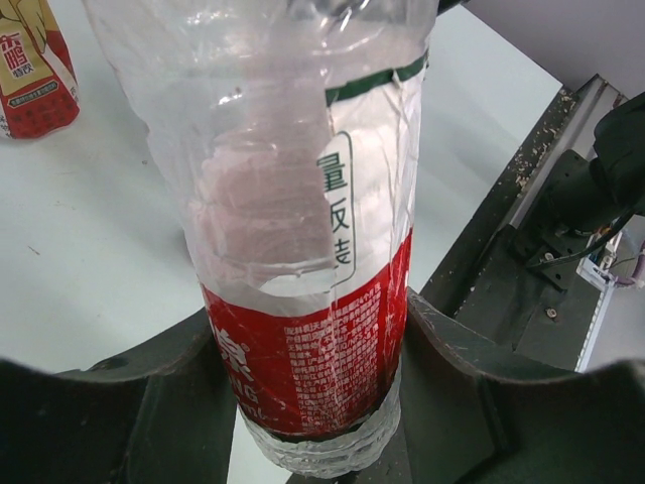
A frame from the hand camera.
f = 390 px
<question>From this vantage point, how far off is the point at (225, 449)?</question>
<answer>Roughly 11.0 centimeters from the viewpoint.</answer>
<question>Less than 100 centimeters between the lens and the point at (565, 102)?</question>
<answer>yes</answer>
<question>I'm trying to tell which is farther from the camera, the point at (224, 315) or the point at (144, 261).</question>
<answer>The point at (144, 261) sits farther back.</answer>
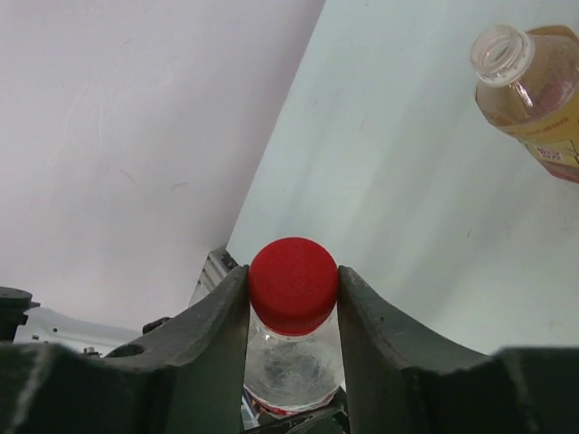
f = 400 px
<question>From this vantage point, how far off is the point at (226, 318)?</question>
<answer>Roughly 9.8 centimeters from the viewpoint.</answer>
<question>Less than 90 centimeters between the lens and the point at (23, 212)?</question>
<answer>yes</answer>
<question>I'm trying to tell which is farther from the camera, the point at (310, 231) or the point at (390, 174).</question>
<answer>The point at (310, 231) sits farther back.</answer>
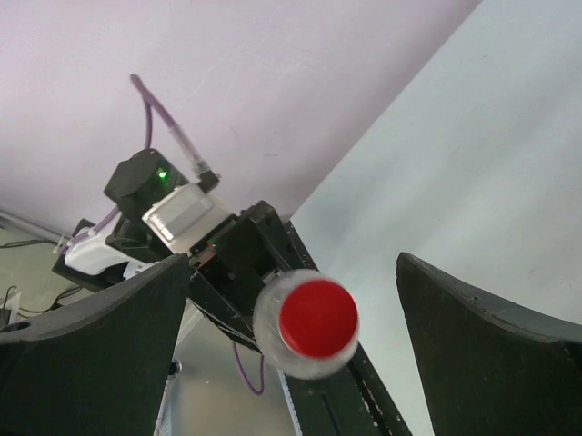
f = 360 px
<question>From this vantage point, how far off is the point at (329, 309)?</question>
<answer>Roughly 14.3 centimeters from the viewpoint.</answer>
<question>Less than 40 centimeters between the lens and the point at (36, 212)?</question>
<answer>no</answer>
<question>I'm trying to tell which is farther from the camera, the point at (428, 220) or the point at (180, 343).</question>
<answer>The point at (180, 343) sits farther back.</answer>
